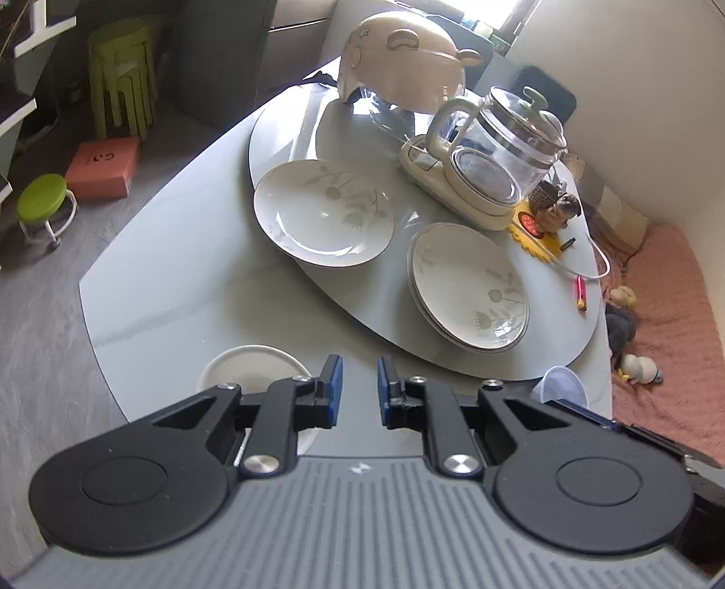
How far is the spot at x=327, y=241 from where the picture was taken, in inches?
17 inches.
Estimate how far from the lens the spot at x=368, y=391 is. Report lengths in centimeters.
I'd say 37 centimeters.
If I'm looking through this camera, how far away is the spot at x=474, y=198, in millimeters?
The spot at x=474, y=198 sits about 525 millimeters away.
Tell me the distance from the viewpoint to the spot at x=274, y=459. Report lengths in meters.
0.06 meters or so.
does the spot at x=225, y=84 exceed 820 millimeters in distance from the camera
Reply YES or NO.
YES
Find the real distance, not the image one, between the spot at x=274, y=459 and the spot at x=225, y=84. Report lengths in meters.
Estimated: 1.73 meters.
